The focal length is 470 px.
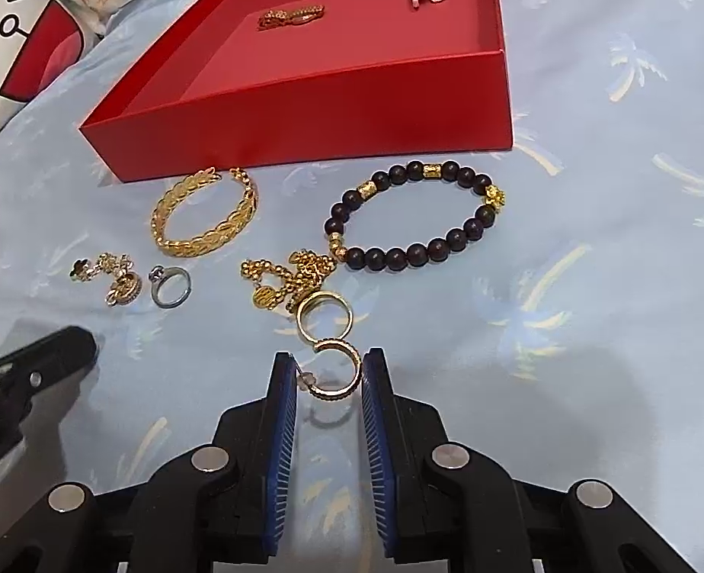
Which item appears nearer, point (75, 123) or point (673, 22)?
point (673, 22)

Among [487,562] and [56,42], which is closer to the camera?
[487,562]

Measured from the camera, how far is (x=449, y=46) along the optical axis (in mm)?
256

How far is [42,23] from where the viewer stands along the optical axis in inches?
19.63

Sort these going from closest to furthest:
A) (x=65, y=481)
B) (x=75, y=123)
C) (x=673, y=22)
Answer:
(x=65, y=481)
(x=673, y=22)
(x=75, y=123)

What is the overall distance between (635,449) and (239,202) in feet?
0.657

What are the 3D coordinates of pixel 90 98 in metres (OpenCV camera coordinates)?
(-0.271, -0.191, 0.407)

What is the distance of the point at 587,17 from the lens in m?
0.236

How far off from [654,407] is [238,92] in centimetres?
20.6

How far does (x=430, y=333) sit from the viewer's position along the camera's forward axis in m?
0.157

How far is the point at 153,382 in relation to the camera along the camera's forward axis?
178 millimetres

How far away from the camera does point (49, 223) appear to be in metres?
0.282

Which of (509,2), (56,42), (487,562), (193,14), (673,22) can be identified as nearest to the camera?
(487,562)

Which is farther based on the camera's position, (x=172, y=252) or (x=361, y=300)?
(x=172, y=252)

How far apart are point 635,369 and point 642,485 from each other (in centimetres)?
3.7

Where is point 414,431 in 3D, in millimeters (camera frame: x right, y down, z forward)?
(13, 29, 91)

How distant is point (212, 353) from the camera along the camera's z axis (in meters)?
0.178

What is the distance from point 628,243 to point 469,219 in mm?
62

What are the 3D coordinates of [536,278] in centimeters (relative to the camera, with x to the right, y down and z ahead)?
(6.4, -0.2, 15.7)

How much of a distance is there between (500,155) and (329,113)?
0.078m

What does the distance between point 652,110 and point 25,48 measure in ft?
2.354

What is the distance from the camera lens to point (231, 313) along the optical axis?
187mm

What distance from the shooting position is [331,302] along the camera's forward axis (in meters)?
0.177
